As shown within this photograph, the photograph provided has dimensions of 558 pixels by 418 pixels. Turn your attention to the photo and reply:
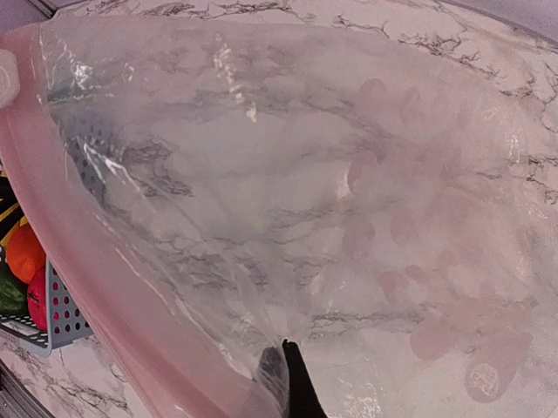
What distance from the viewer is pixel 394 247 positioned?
0.246 meters

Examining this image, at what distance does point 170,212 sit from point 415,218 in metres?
0.237

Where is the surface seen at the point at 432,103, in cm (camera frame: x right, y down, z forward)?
(16.1, -10.3, 26.0)

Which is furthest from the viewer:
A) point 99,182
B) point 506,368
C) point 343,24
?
point 99,182

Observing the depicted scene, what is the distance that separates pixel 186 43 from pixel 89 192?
223mm

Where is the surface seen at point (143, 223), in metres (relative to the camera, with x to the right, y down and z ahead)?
(-0.137, 0.018, 0.302)

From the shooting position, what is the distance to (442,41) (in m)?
0.268

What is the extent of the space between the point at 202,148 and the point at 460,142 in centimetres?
26.0

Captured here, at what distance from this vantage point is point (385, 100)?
0.888 ft

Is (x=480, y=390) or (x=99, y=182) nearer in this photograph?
(x=480, y=390)

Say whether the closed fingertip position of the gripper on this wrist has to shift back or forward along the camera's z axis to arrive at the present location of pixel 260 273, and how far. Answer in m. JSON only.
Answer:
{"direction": "forward", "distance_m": 0.173}

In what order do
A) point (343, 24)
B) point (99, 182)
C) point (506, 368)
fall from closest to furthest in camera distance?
point (506, 368) < point (343, 24) < point (99, 182)

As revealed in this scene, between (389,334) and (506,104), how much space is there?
0.267 meters

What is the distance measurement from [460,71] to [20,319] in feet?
1.983

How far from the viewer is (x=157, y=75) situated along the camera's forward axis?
338mm

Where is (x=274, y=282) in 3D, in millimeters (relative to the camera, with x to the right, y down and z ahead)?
(2, 68, 263)

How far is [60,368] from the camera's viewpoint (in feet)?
0.974

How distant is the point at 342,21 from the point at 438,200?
227mm

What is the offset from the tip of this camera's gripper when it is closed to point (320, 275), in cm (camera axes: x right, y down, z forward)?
(4.1, 0.9, 16.2)

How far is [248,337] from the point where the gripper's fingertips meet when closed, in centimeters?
17.9

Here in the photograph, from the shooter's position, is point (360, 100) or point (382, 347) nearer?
point (382, 347)

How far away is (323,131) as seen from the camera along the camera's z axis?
0.278 metres

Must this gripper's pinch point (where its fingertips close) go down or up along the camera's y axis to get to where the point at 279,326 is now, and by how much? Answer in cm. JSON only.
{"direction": "down", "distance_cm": 5.6}

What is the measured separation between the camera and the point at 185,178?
0.985 feet

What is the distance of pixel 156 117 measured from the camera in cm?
32.4

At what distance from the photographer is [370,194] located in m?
0.259

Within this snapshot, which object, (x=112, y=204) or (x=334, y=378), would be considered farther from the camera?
(x=112, y=204)
